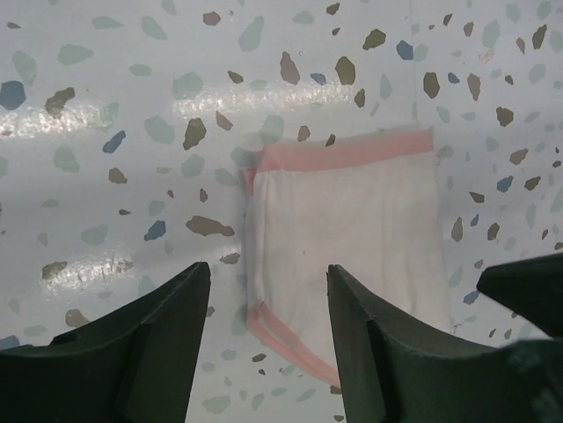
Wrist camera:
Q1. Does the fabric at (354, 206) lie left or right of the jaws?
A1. Right.

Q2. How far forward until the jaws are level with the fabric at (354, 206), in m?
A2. 0.092 m.

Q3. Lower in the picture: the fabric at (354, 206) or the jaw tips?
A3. The jaw tips.

